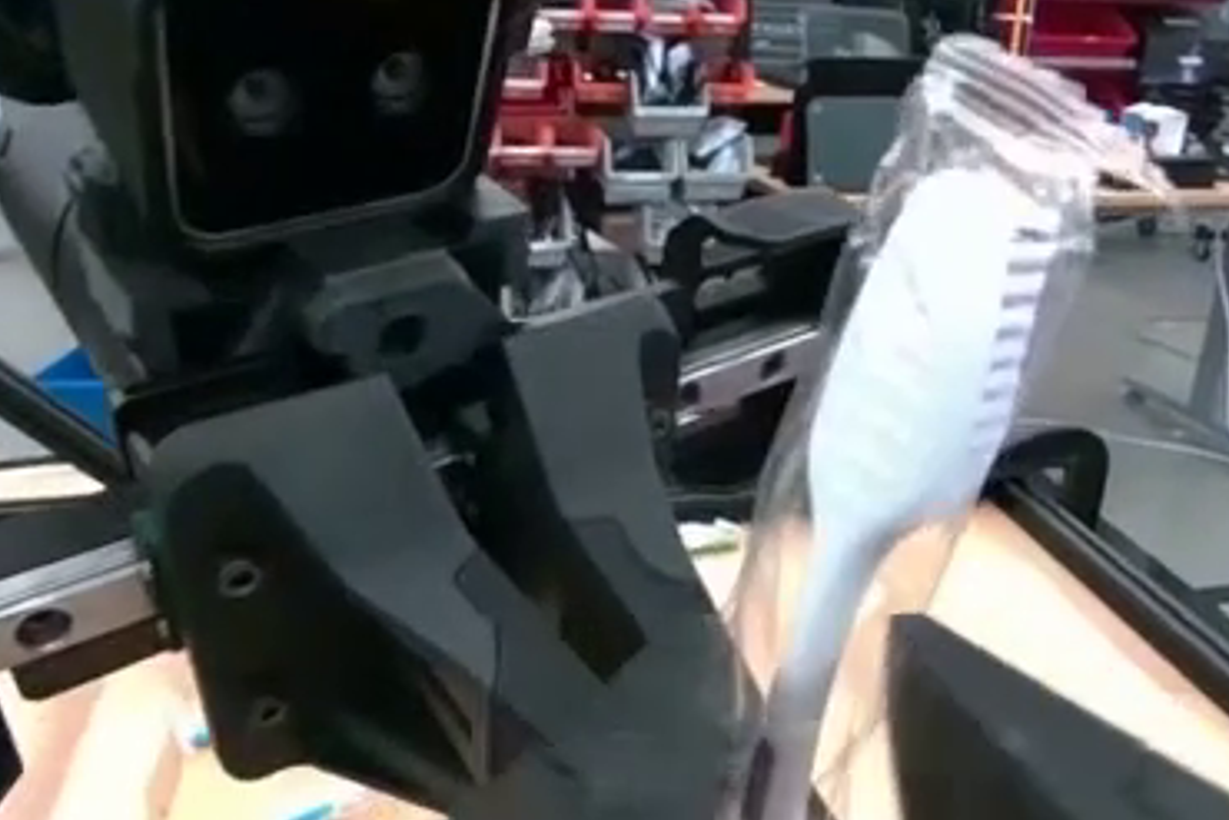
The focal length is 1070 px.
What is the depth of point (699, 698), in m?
0.08
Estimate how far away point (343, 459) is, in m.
0.13
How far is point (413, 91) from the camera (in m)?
0.14
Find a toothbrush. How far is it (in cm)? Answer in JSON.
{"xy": [921, 390], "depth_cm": 9.9}
